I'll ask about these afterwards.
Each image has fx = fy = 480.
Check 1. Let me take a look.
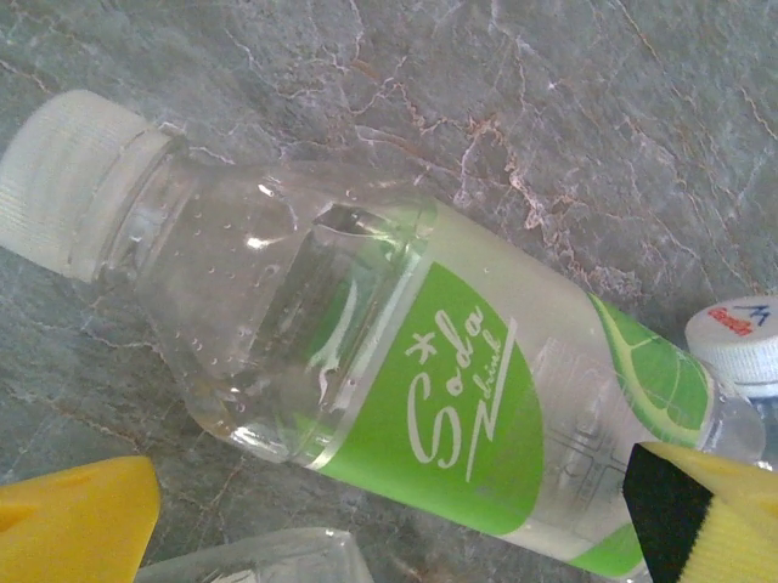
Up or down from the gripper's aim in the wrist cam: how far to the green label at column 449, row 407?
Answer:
up 18 mm
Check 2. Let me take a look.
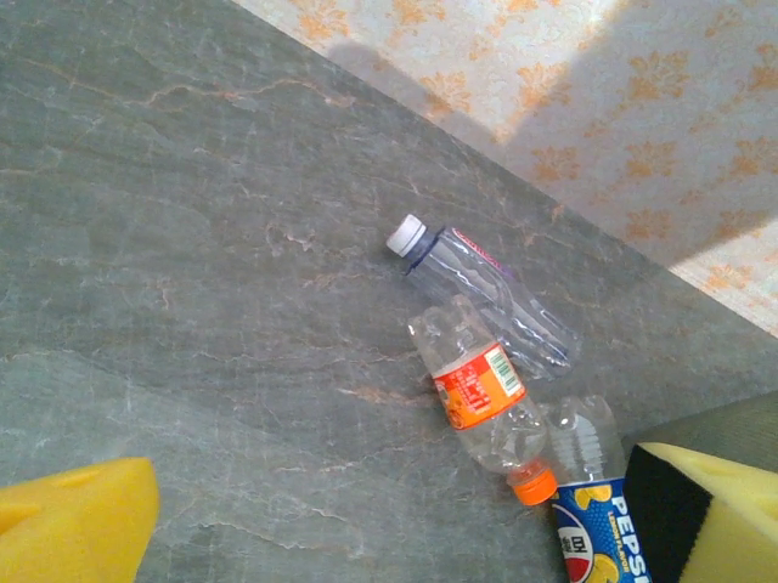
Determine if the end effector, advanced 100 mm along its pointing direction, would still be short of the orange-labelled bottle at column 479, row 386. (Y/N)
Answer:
Y
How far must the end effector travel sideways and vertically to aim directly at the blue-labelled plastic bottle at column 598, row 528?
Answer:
right 145 mm, down 216 mm
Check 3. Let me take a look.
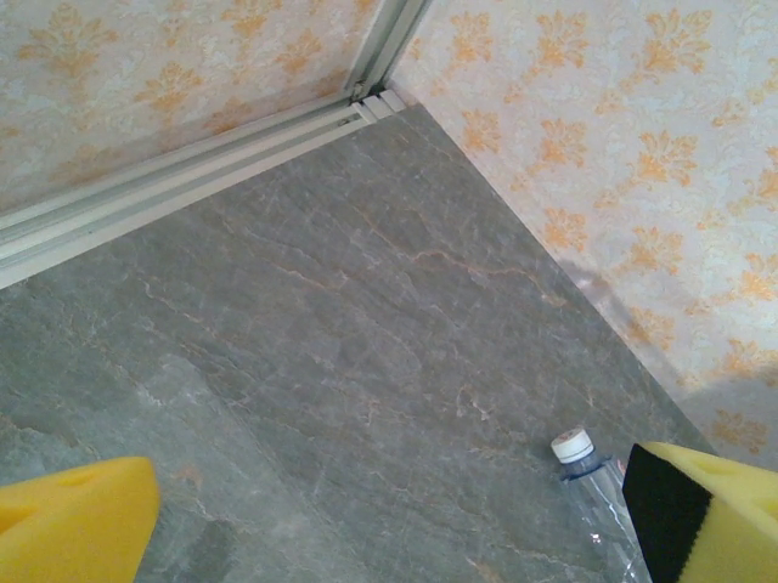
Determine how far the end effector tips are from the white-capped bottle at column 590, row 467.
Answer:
366 mm
